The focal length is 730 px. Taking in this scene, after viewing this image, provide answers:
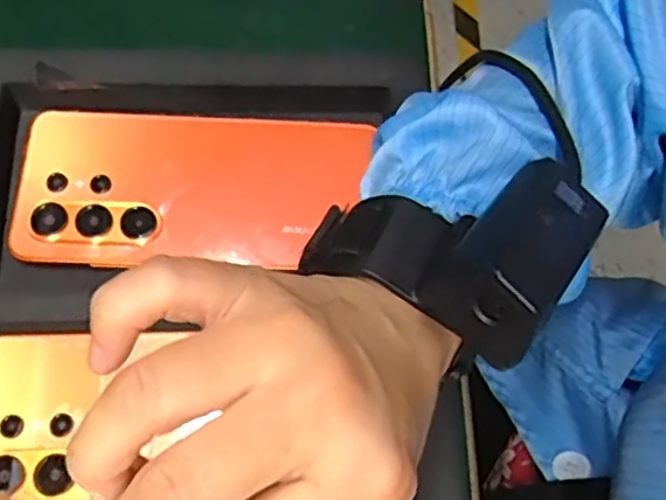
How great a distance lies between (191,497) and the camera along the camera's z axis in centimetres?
16.4

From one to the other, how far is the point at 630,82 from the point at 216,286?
181 millimetres

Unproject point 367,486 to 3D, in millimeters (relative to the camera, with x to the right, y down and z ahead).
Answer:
(8, 56, 174)

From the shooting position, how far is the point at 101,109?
0.356 meters

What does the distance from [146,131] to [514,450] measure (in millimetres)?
277

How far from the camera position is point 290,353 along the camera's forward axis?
180mm

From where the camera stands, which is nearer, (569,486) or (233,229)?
(233,229)

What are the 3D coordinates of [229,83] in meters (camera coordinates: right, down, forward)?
(-0.050, -0.081, 0.354)

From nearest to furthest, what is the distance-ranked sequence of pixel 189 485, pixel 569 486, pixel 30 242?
pixel 189 485 → pixel 30 242 → pixel 569 486

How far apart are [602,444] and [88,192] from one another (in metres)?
0.296

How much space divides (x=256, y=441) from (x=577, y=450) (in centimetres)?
29.2

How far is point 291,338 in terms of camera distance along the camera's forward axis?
18.1 cm

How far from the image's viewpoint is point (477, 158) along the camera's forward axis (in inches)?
9.90

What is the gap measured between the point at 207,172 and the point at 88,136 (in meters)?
0.059

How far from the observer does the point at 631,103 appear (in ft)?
0.904

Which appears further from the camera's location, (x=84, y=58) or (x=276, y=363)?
(x=84, y=58)

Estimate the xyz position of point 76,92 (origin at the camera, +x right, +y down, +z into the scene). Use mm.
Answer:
(-122, -75, 349)

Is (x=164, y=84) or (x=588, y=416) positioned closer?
(x=164, y=84)

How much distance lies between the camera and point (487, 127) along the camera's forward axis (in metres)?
0.252

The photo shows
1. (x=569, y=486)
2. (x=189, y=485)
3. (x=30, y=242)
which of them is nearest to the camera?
(x=189, y=485)

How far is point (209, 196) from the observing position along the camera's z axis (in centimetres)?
34.6

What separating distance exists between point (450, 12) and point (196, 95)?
41.56 inches

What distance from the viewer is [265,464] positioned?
0.169 meters
